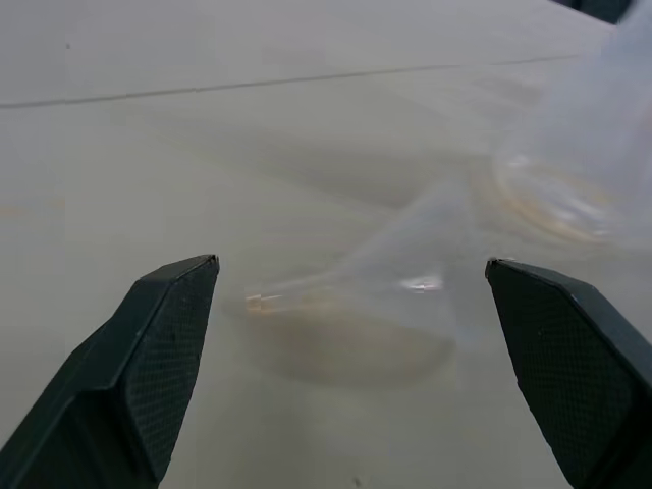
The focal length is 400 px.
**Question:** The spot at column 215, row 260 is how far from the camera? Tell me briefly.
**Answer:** Its depth is about 0.099 m.

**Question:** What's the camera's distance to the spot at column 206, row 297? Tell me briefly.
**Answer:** It's roughly 0.093 m from the lens.

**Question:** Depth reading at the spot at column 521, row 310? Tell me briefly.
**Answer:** Looks like 0.086 m.

